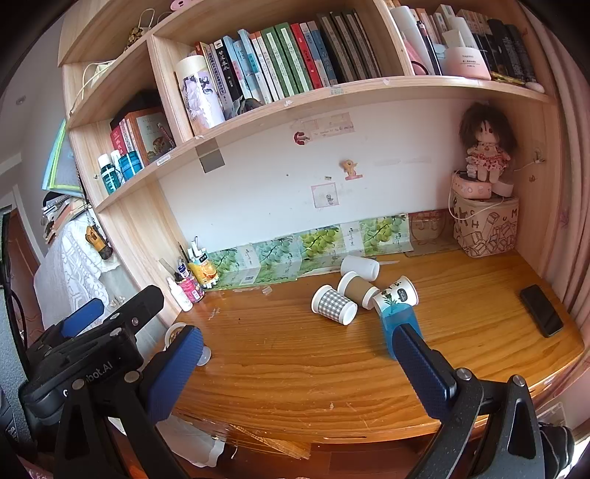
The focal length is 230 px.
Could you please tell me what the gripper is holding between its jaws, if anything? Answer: Nothing appears to be held
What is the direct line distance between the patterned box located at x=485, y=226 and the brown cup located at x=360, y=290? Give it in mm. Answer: 399 mm
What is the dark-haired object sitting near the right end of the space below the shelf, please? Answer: A doll in a dress
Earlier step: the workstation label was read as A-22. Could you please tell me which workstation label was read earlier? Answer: A-22
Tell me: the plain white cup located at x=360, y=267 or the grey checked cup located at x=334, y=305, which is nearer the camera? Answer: the grey checked cup
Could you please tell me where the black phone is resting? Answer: The black phone is on the wooden table.
